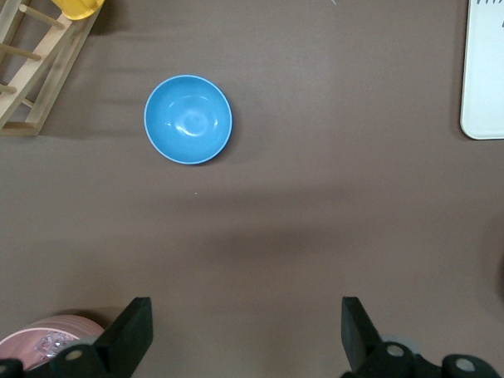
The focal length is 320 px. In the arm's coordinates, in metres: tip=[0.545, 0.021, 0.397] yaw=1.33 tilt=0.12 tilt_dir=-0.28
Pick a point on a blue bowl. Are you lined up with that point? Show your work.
Blue bowl: pixel (187, 112)
Where the gripper would land: (263, 171)
Error right in the image ≈ -0.123 m
Error up in the image ≈ 0.103 m
Image right, in the arm's axes = (cos(yaw), sin(yaw)) = (cos(1.33), sin(1.33)) = (0.238, 0.971)
Image up, in the arm's axes = (-sin(yaw), cos(yaw)) = (-0.971, 0.238)
Move = error right × image right + error up × image up = -0.123 × (0.238, 0.971) + 0.103 × (-0.971, 0.238) = (-0.129, -0.095) m
New position = tip + move = (0.545, 0.021) + (-0.129, -0.095) = (0.416, -0.074) m
Length of the move = √((-0.129)² + (-0.095)²) = 0.160 m
Lined up (within 0.02 m)? 0.160 ≥ 0.02, so no
